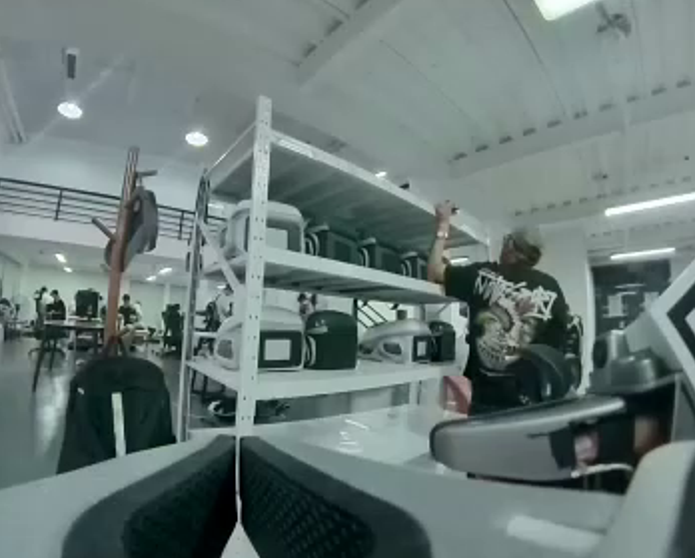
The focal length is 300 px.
<question>the depth at pixel (44, 57)? Measure in metres.</question>
<answer>2.40</answer>
<question>Taking depth into account, what's the distance between pixel (382, 447) and the backpack seen at (114, 413)? Measure in metres.</question>
<answer>1.37</answer>
<question>Is it the case that the backpack seen at (114, 413) lies farther from the camera than pixel (46, 389)? Write 1 for yes and 0 for no.</question>
<answer>0</answer>
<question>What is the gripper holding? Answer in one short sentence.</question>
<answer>The gripper doesn't appear to be holding anything.</answer>
<question>Can you tell how far pixel (72, 193) is from the camera? Measure in metres.</question>
<answer>4.39</answer>
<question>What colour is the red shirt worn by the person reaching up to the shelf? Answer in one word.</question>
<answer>Black</answer>
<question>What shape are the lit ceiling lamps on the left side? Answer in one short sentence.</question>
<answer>The lit lamps look round.</answer>
